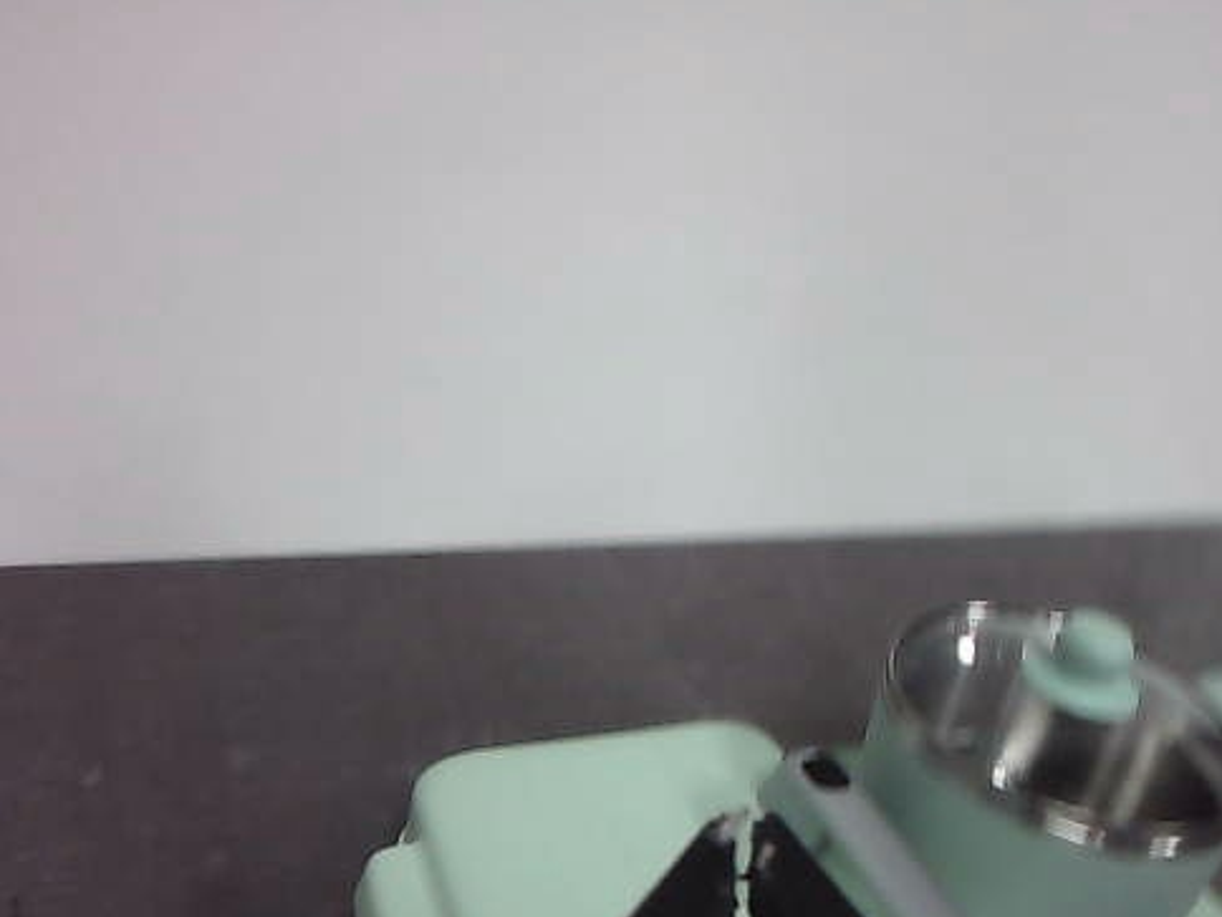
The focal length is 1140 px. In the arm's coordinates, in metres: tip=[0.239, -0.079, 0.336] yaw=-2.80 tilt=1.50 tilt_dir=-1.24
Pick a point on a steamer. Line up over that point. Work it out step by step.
Steamer: pixel (1054, 857)
Where the gripper would land: below the picture
Error right in the picture ≈ 0.145 m
Error up in the picture ≈ 0.247 m
Picture right, in the arm's axes = (cos(yaw), sin(yaw)) = (cos(-2.80), sin(-2.80)) = (-0.942, -0.335)
Picture up, in the arm's axes = (-sin(yaw), cos(yaw)) = (0.335, -0.942)
Move = error right · picture right + error up · picture up = 0.145 · (-0.942, -0.335) + 0.247 · (0.335, -0.942) = (-0.054, -0.281) m
Goal = tip + move = (0.239, -0.079) + (-0.054, -0.281) = (0.185, -0.360) m
Distance to move = √((-0.054)² + (-0.281)²) = 0.286 m
Lined up before moving (within 0.02 m)? 0.286 ≥ 0.02, so no
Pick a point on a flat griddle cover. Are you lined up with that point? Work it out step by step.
Flat griddle cover: pixel (561, 845)
Where the gripper would land: below the picture
Error right in the picture ≈ -0.037 m
Error up in the picture ≈ 0.257 m
Picture right, in the arm's axes = (cos(yaw), sin(yaw)) = (cos(-2.80), sin(-2.80)) = (-0.942, -0.335)
Picture up, in the arm's axes = (-sin(yaw), cos(yaw)) = (0.335, -0.942)
Move = error right · picture right + error up · picture up = -0.037 · (-0.942, -0.335) + 0.257 · (0.335, -0.942) = (0.121, -0.230) m
Goal = tip + move = (0.239, -0.079) + (0.121, -0.230) = (0.360, -0.309) m
Distance to move = √(0.121² + (-0.230)²) = 0.260 m
Lined up (within 0.02 m)? 0.260 ≥ 0.02, so no
